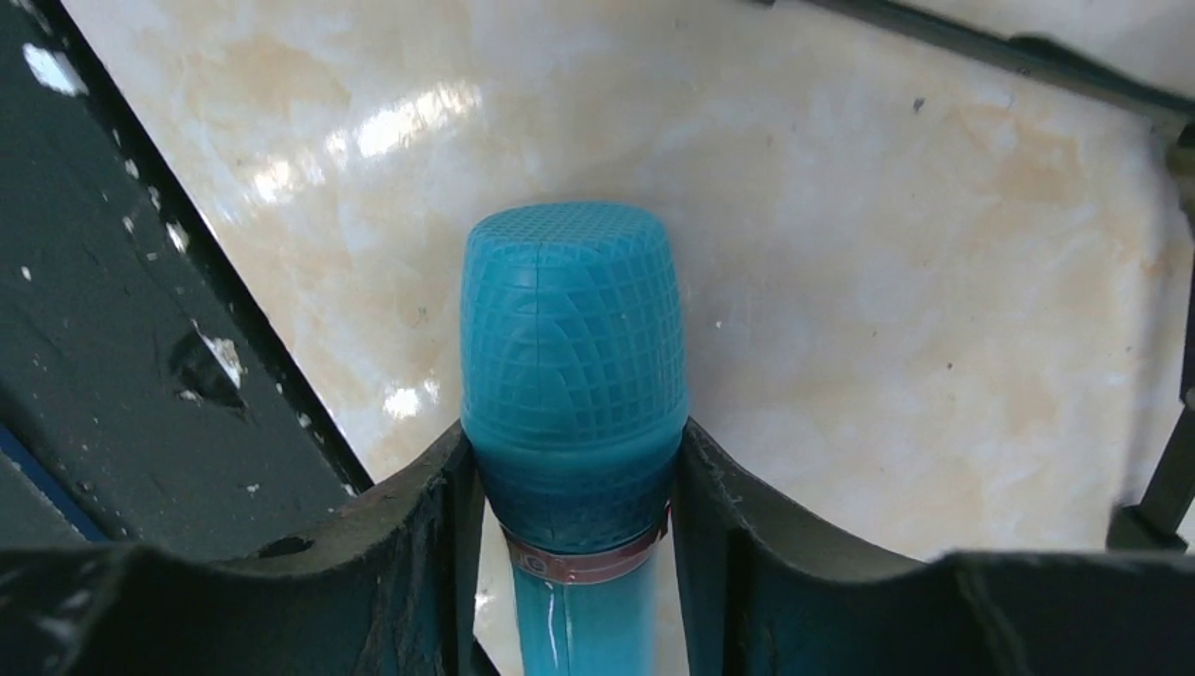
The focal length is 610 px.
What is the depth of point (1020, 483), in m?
0.174
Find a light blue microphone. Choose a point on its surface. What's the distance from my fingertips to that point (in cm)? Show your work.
Where the fingertips would meet: pixel (581, 426), depth: about 14.9 cm
Light blue microphone: pixel (574, 407), depth: about 10.8 cm
Ahead = object depth - fingertip depth = 10.8 - 14.9 = -4.1 cm
Right of the fingertips: about 0.0 cm
Down from the fingertips: about -0.9 cm
Total distance = sqrt(ahead^2 + right^2 + down^2) = sqrt((-4.1)^2 + 0.0^2 + (-0.9)^2) = 4.2 cm
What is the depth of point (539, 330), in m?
0.106
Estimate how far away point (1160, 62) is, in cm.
13.4
